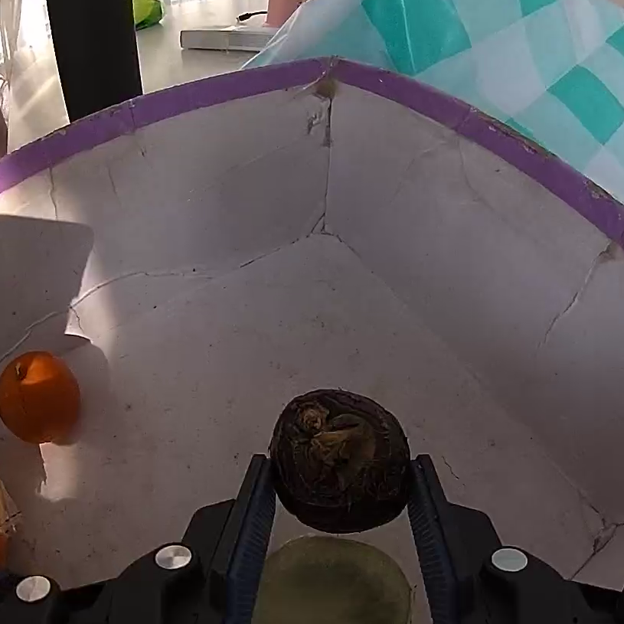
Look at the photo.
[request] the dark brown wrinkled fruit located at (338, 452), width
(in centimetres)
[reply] 3.4
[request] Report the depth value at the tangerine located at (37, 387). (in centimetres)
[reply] 17.9
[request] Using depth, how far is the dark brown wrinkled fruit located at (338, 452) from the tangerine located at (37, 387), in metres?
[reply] 0.152
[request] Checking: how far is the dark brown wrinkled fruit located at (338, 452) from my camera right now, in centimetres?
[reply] 11.1
